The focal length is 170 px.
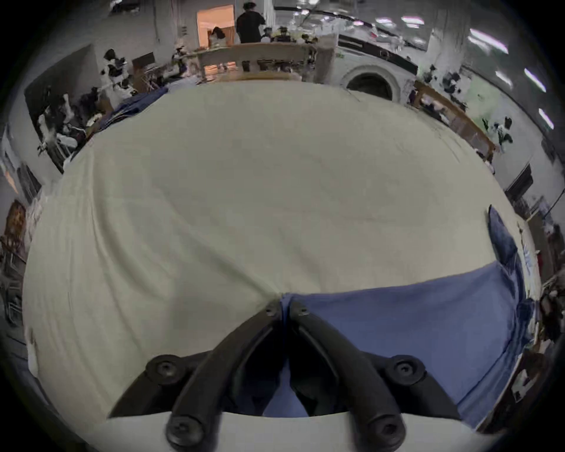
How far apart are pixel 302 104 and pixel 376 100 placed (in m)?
0.390

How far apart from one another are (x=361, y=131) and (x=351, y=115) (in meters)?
0.082

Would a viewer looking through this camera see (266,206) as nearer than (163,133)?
Yes

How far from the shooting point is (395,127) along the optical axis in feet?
1.009

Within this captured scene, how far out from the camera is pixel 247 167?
18.4cm

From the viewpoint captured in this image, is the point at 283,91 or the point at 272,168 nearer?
the point at 272,168

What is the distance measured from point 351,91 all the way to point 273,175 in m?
0.593

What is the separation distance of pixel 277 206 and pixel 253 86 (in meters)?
0.486

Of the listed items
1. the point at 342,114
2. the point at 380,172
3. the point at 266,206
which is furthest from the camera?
the point at 342,114

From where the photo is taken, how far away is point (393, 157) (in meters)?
0.227

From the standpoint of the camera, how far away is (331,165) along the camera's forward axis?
196mm

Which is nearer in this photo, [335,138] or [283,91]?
[335,138]

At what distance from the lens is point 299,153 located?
20.2cm

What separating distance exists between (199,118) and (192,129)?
5.0 centimetres

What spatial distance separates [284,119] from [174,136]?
194 mm

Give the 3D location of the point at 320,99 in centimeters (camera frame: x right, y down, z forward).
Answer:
(9.5, -32.3, 34.2)

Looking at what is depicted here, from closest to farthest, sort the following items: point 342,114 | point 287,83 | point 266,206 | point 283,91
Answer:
point 266,206, point 342,114, point 283,91, point 287,83

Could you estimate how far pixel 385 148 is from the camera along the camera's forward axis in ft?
0.777

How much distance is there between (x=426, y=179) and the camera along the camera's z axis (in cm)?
21.0

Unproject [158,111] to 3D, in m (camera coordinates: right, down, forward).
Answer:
(-0.344, -0.318, 0.304)

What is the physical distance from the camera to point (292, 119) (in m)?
0.258

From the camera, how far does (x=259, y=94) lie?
13.38 inches

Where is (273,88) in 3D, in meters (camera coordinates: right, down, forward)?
(-0.027, -0.400, 0.379)
